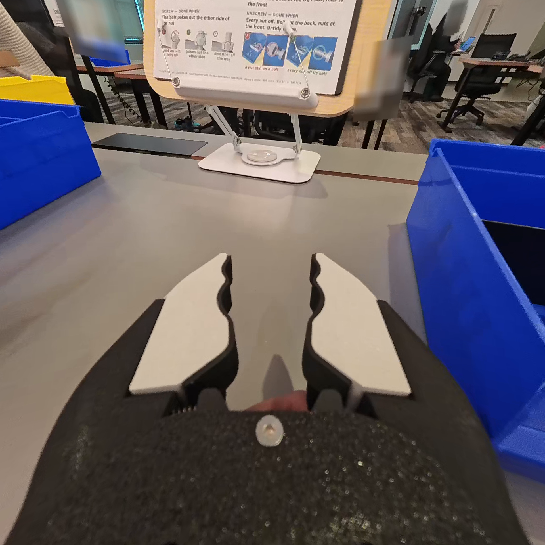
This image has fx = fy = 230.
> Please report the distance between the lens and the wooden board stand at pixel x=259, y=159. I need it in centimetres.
45.8 centimetres
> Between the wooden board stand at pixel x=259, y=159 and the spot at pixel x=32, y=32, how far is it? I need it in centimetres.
149.8 centimetres
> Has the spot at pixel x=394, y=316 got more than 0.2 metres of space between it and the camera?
nope
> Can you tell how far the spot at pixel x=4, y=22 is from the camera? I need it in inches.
33.9 inches
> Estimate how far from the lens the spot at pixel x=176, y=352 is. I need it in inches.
2.8 inches
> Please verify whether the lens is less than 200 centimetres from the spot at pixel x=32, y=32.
yep
